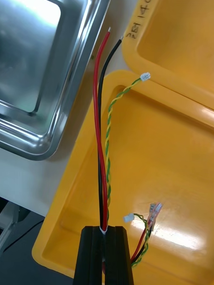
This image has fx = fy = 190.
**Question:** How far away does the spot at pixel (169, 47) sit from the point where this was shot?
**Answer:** Maybe 227 mm.

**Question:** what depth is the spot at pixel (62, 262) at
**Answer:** I'd estimate 287 mm.

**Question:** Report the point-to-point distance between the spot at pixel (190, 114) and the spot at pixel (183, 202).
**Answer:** Around 170 mm, point to point.

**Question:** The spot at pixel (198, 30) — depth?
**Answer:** The depth is 218 mm.

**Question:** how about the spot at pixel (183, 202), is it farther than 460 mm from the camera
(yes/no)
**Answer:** No

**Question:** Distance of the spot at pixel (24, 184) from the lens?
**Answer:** Roughly 319 mm.

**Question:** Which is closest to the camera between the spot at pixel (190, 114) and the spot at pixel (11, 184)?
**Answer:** The spot at pixel (190, 114) is in front.

